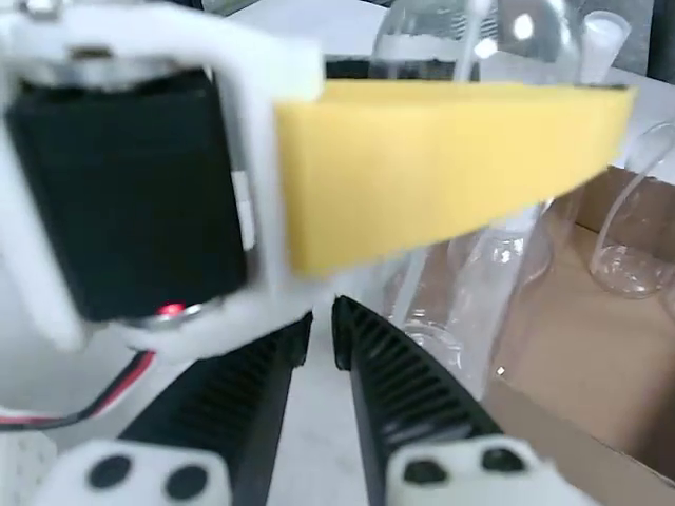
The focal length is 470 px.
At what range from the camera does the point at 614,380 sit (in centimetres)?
25.5

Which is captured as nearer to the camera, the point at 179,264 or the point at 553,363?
the point at 179,264

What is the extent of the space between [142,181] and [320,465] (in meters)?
0.20

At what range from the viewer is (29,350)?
0.31 metres

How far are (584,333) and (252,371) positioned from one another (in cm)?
23.3

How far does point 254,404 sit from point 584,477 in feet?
0.58

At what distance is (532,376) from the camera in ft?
0.86

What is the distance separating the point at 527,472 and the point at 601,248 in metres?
0.28

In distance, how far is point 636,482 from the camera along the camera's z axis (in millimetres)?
182

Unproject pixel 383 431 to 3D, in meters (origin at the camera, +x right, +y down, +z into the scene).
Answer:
(0.007, 0.033, 0.089)

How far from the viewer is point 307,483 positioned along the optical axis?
9.32 inches

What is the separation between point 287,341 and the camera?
123 millimetres

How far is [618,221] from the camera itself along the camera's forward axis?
0.31 metres

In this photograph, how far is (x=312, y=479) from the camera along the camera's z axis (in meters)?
0.24

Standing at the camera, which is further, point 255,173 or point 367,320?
point 367,320

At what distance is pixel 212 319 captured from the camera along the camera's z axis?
3.55 inches

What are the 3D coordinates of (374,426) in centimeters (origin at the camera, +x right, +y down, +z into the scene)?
(0.5, 3.3, 9.1)

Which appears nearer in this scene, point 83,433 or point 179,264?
point 179,264

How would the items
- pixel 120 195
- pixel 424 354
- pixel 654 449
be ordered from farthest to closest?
pixel 654 449 → pixel 424 354 → pixel 120 195

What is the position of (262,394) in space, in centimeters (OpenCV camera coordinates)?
(-1.8, 2.9, 9.9)

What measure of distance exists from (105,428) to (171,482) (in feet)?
0.77

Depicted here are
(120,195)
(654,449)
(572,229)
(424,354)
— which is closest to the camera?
(120,195)

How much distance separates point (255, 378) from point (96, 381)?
22.9 cm
